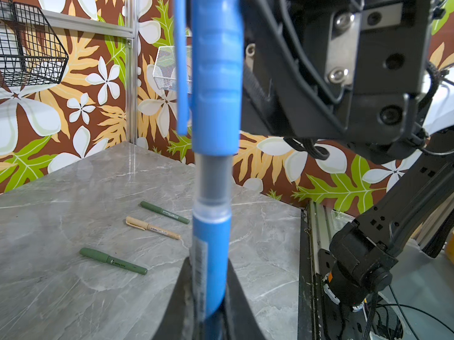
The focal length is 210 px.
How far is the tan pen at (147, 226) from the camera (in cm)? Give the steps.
Physical span ≈ 13.7 cm
Edge pixels: (125, 219), (180, 238)
Apparent span = √((180 - 125)² + (238 - 219)²) = 58 px
Distance = focal length · physical span / apparent span = 210 · 13.7 / 58 = 49.6 cm
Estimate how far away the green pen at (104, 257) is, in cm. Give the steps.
Physical span ≈ 13.8 cm
Edge pixels: (81, 249), (146, 273)
Apparent span = √((146 - 81)² + (273 - 249)²) = 69 px
Distance = focal length · physical span / apparent span = 210 · 13.8 / 69 = 42.0 cm
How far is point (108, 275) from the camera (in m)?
0.384
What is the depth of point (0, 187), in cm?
51.6
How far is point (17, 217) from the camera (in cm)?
46.0
